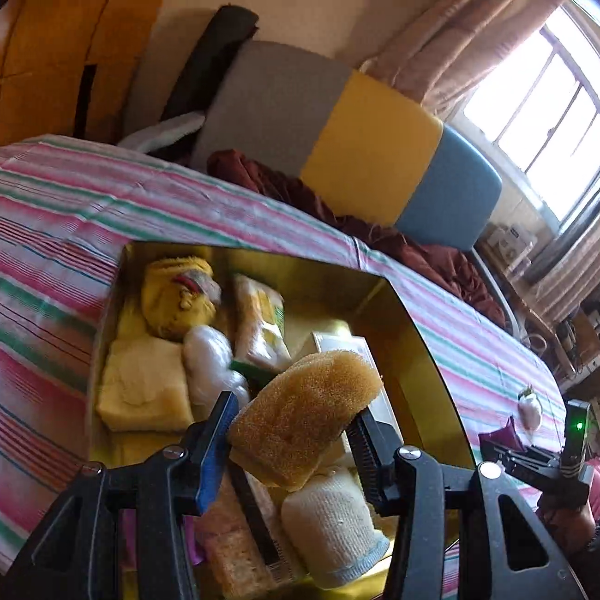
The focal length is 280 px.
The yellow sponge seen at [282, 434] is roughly 3.1 cm across.
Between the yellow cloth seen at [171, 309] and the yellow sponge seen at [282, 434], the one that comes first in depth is the yellow sponge.
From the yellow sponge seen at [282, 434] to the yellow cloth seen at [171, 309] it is 13.4 cm.
